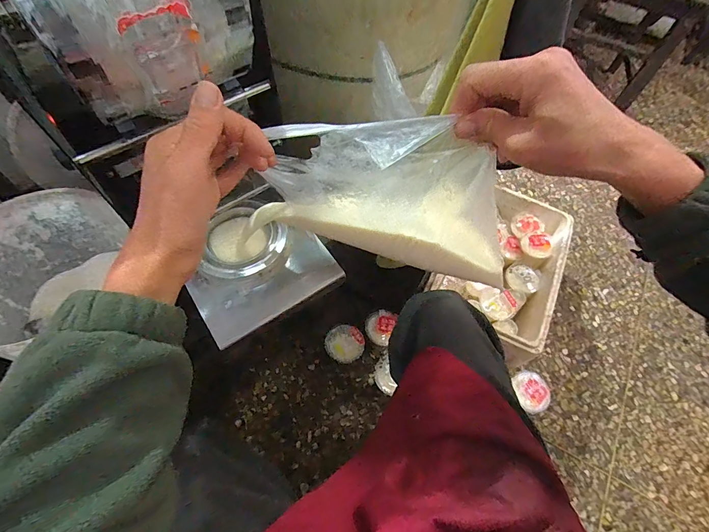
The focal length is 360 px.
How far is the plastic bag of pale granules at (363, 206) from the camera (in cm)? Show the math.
Endpoints: (259, 172), (497, 225)
Real size ≈ 25.2 cm
Size in pixels = √((497 − 259)² + (225 − 172)²) = 244 px
Distance = focal length × real size / size in pixels = 360 × 25.2 / 244 = 37.2 cm
